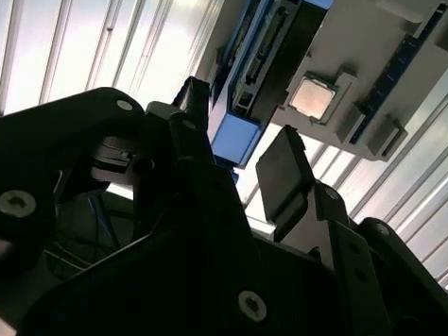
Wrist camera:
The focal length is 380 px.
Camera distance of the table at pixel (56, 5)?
0.318 m
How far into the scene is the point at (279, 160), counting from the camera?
0.144 m
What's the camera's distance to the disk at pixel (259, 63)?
0.186 m
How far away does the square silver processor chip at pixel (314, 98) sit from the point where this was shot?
0.343 m
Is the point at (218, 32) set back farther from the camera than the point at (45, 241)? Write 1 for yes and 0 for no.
1
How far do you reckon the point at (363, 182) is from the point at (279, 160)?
0.303 m
